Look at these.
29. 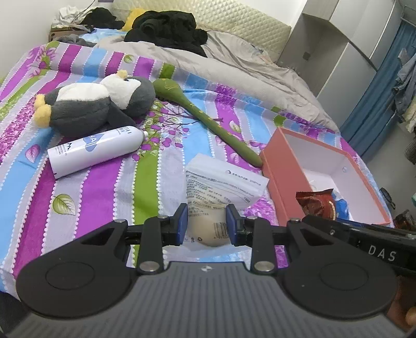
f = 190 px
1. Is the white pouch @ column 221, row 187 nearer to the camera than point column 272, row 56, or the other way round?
The closer one is the white pouch @ column 221, row 187.
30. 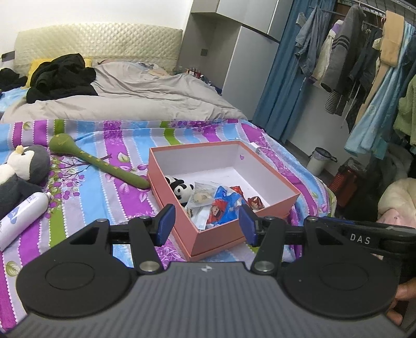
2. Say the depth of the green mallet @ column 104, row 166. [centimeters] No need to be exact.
It's 57 centimetres away.
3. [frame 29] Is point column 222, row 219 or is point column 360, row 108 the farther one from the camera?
Probably point column 360, row 108.
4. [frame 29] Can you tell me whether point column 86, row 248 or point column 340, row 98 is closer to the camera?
Point column 86, row 248 is in front.
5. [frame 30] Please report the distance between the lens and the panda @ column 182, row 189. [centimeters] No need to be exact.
53 centimetres from the camera.
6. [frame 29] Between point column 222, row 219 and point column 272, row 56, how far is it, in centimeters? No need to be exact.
About 224 centimetres apart.
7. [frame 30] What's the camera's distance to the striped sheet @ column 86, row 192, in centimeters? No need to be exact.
Its depth is about 49 centimetres.
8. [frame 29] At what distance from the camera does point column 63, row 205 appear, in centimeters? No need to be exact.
I'd estimate 27 centimetres.
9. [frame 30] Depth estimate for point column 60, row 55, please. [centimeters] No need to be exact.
Roughly 124 centimetres from the viewpoint.
